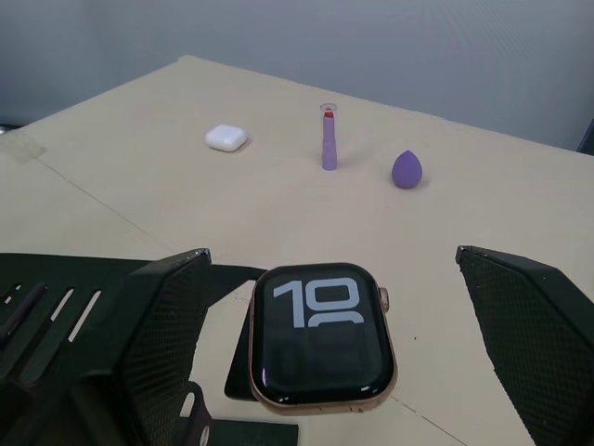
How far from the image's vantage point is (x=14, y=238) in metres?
0.396

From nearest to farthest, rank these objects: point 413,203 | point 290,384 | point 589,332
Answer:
point 589,332
point 290,384
point 413,203

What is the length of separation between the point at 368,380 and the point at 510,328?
0.036 meters

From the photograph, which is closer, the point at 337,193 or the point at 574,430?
the point at 574,430

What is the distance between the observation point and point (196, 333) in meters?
0.090

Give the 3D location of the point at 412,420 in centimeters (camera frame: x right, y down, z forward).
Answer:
(7.6, 13.0, 23.7)

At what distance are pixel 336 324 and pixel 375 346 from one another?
12 mm

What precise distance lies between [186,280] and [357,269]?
0.188 feet

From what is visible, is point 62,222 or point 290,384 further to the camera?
point 62,222

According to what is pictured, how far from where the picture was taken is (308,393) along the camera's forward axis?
91 mm

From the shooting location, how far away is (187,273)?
0.085 meters

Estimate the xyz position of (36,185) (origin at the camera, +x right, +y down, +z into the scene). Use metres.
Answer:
(-0.349, -0.051, 0.475)

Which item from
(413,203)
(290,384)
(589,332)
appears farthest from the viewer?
(413,203)

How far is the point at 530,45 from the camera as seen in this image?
0.603m

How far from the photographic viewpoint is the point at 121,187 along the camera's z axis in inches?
17.96

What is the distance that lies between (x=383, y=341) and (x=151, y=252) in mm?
316

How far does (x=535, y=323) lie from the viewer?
70 millimetres

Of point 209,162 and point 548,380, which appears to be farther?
point 209,162

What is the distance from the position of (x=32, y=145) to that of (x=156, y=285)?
0.636 m

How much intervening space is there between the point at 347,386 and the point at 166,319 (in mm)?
49

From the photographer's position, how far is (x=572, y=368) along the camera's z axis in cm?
6.2

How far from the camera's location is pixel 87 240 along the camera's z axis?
38.7cm

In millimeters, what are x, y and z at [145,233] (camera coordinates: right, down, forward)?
(-165, 11, 388)
